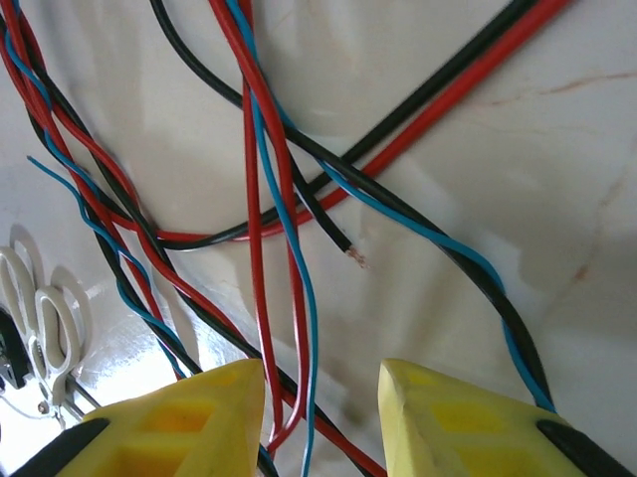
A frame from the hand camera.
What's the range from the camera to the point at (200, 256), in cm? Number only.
13.6

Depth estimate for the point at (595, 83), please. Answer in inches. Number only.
2.5

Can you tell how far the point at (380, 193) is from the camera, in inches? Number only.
3.4

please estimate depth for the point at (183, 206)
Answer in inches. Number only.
5.2

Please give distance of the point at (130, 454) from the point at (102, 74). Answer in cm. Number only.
12.5

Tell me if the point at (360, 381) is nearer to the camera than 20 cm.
yes

